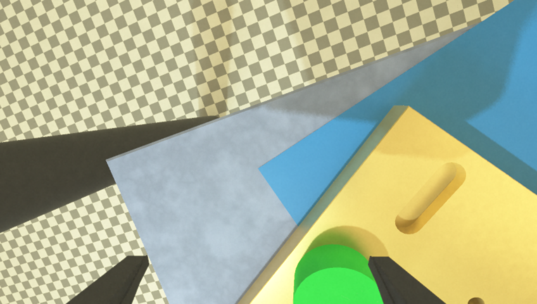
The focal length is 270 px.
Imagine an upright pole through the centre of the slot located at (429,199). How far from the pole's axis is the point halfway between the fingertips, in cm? 9.6
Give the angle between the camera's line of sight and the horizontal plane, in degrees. 77
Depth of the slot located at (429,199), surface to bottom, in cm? 1.0
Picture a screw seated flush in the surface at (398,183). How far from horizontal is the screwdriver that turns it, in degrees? 90
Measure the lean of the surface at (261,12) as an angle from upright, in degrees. 90
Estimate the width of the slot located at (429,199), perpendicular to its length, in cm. 1.7
